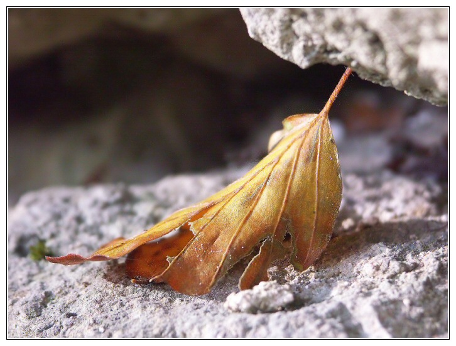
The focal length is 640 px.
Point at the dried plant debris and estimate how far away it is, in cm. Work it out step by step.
Pixel: (245, 216)
Edge pixels: (54, 262), (338, 161)
Size in pixels = sqrt((338 - 54)**2 + (262 - 161)**2) = 301 px
Real size ~ 5.6 cm
Distance from the camera = focal length * real size / size in pixels = 640 * 5.6 / 301 = 11.9 cm
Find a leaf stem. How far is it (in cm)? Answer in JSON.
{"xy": [336, 91], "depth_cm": 12.0}
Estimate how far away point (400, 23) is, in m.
0.105
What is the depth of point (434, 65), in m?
0.106
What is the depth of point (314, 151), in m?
0.119
